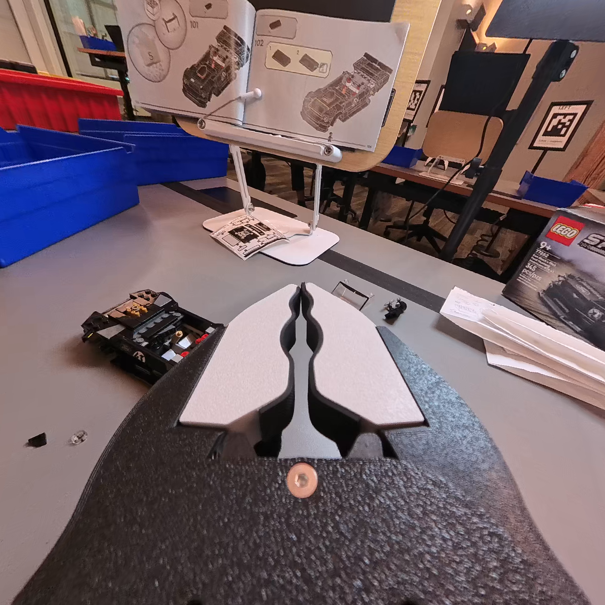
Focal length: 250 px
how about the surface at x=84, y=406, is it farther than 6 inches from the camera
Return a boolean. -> True
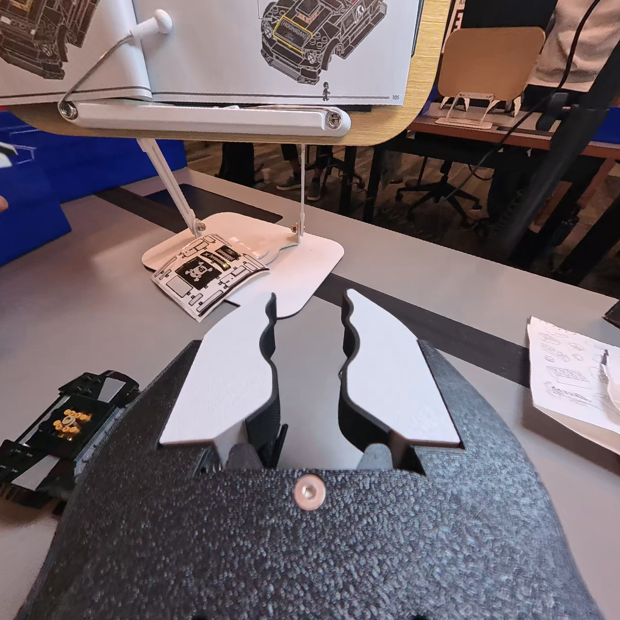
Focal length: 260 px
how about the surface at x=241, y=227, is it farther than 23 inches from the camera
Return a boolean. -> False
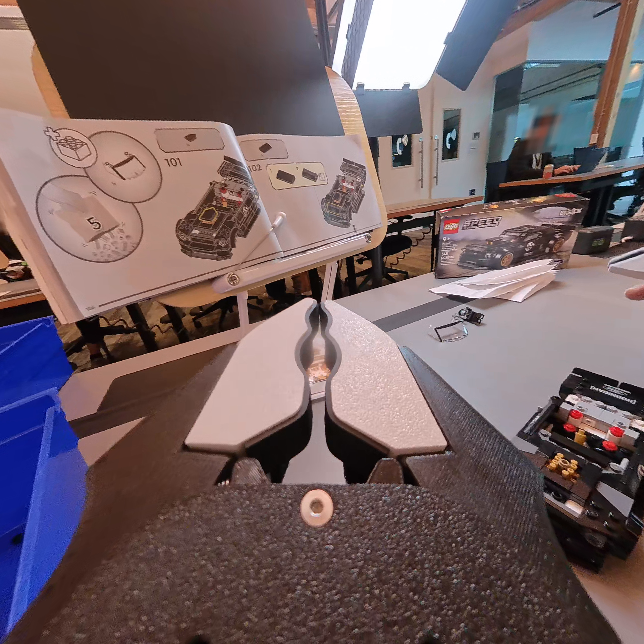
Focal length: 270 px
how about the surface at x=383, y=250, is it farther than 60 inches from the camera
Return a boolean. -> True
